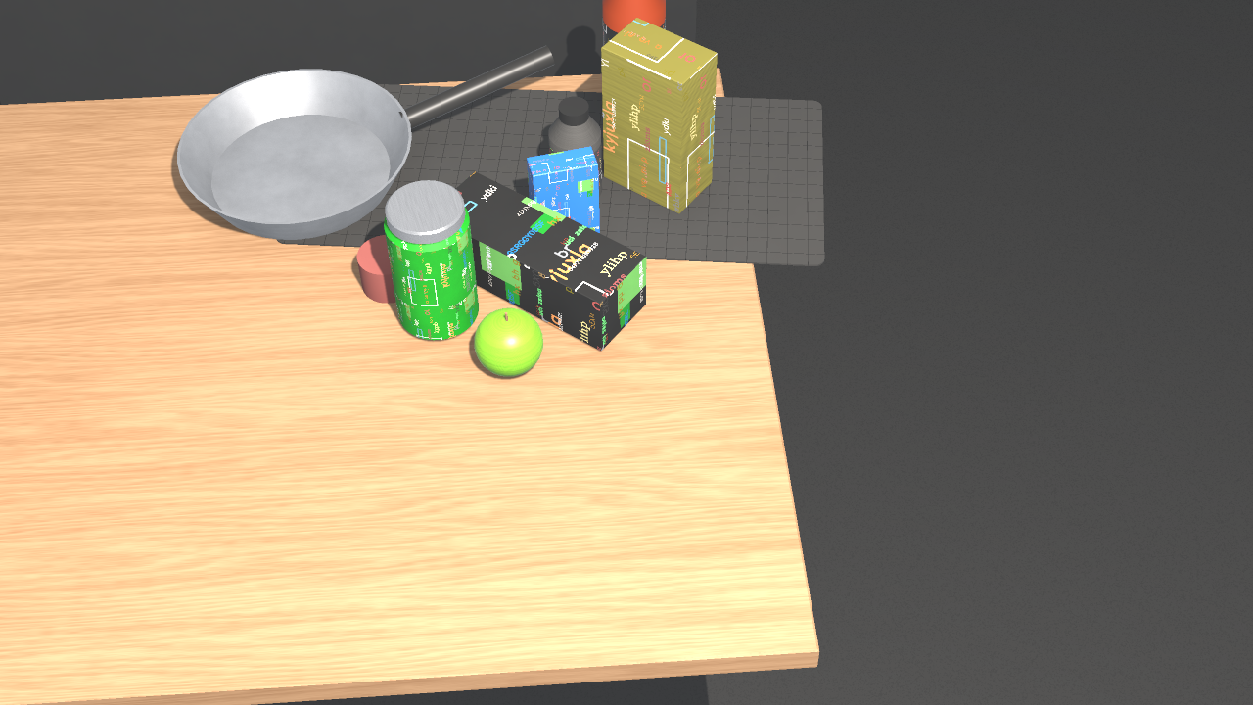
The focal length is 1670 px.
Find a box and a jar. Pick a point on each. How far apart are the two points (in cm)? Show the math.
Box: at (567, 184), depth: about 163.1 cm
Jar: at (431, 259), depth: about 151.2 cm
Difference in the image plane: about 14.4 cm
Depth difference = 163.1 - 151.2 = 11.9 cm
Distance = sqrt(difference in the image plane^2 + depth difference^2) = sqrt(14.4^2 + 11.9^2) = 18.7 cm
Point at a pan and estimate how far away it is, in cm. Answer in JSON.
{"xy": [313, 146], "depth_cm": 177.7}
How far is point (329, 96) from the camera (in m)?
1.803
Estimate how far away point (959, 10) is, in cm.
325.2
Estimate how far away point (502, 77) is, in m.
1.763
